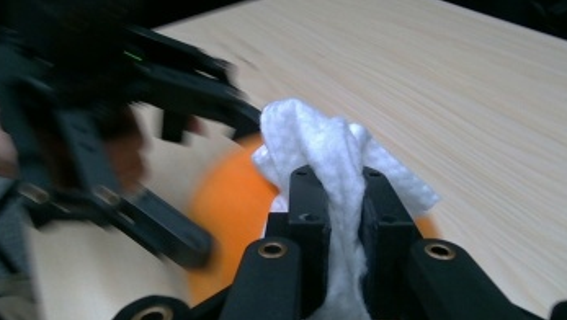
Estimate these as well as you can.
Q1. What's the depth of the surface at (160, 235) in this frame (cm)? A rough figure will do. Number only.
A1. 14

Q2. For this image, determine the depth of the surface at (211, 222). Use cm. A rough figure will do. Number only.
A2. 12

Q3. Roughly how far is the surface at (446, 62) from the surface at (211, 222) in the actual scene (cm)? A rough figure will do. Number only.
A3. 39

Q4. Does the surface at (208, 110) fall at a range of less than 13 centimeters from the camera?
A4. No

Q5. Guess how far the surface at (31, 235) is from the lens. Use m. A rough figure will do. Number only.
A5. 0.27

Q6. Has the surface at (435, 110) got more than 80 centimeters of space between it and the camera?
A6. No

